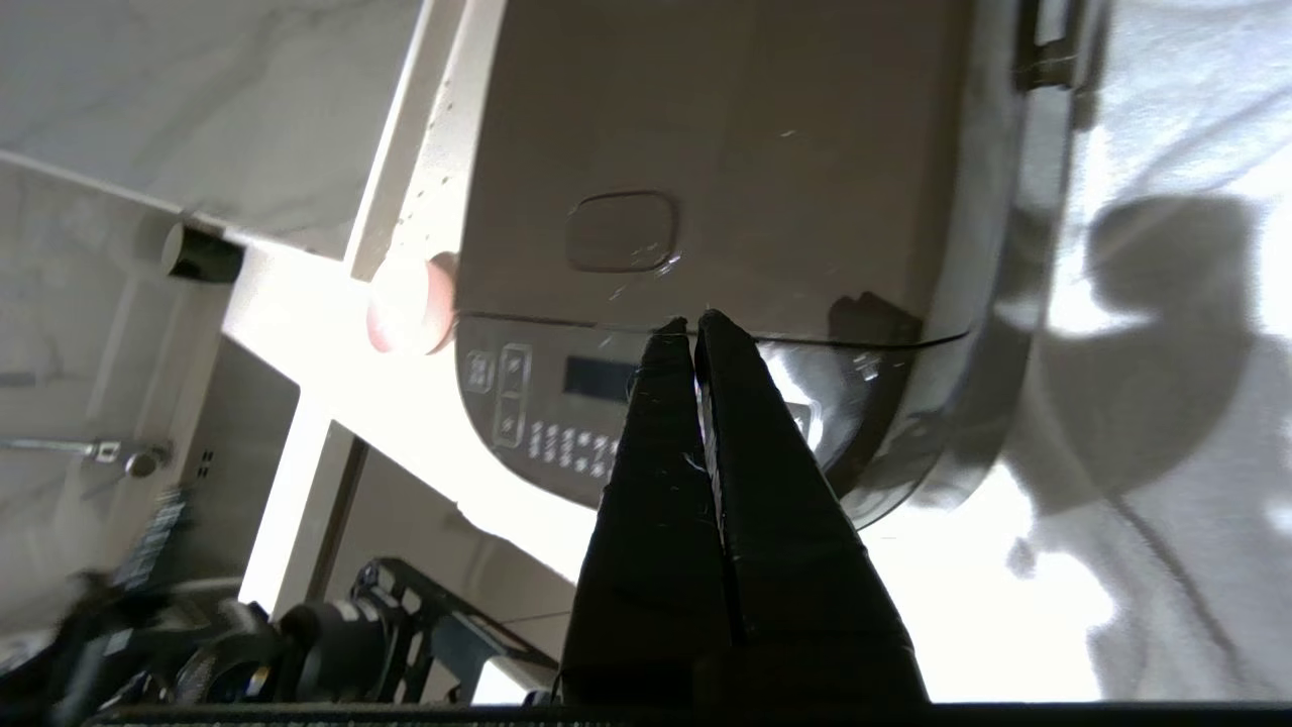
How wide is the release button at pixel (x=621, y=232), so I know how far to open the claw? 1.4 inches.
